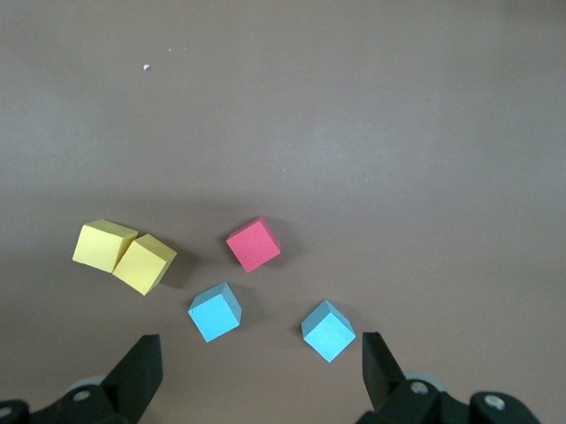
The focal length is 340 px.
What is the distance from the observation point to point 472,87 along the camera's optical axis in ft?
1.81

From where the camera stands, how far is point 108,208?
1.847 feet

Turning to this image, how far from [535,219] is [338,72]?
1.362ft

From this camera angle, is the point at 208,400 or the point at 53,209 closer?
the point at 53,209

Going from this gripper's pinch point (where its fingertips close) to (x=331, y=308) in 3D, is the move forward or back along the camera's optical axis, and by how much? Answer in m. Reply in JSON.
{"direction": "forward", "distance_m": 0.394}

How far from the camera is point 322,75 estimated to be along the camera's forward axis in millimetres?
545

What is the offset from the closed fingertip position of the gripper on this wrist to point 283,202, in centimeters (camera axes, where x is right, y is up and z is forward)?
(0.8, 7.7, 40.3)

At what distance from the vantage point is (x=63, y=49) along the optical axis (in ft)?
1.75

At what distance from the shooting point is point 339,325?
531mm

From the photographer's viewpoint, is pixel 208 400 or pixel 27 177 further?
pixel 208 400

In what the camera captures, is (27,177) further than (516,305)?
No

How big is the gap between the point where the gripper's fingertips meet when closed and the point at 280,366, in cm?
48.1

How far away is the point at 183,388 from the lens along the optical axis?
0.60m

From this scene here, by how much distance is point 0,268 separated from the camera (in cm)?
56.6

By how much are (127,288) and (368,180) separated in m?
0.44

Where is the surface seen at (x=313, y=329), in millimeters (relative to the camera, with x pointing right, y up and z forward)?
(44, -181, 534)

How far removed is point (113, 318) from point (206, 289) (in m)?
0.17

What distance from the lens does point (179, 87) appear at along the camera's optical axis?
543 mm

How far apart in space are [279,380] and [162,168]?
41.7 centimetres

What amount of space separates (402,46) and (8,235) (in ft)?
2.34

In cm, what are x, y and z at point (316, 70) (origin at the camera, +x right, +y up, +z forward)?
(4.9, 22.9, 54.4)

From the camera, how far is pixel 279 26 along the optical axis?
0.54 meters

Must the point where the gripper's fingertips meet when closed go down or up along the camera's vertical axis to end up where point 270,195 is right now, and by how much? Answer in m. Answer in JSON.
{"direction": "up", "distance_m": 0.089}

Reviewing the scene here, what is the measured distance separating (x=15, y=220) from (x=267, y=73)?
0.48 metres

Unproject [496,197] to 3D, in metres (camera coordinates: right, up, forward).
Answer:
(0.355, 0.027, 0.571)
